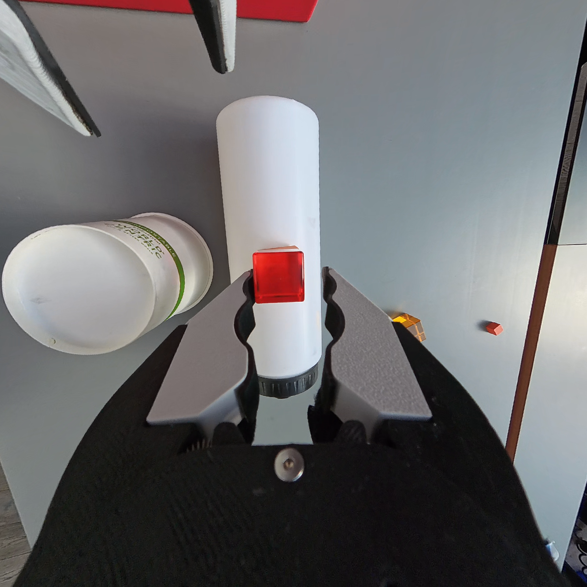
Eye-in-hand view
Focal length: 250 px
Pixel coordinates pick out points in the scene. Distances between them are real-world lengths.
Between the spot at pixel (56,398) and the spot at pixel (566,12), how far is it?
Somewhere around 60.0 cm.
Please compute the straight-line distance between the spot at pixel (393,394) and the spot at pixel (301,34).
27.4 cm or so.
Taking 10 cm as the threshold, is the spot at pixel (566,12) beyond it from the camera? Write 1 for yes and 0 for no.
1
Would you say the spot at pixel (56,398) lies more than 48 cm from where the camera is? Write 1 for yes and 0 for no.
0
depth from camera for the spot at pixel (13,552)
That's 103.7 cm.
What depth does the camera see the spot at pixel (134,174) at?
Looks like 20.0 cm.
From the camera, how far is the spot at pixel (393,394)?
The depth is 6.8 cm.
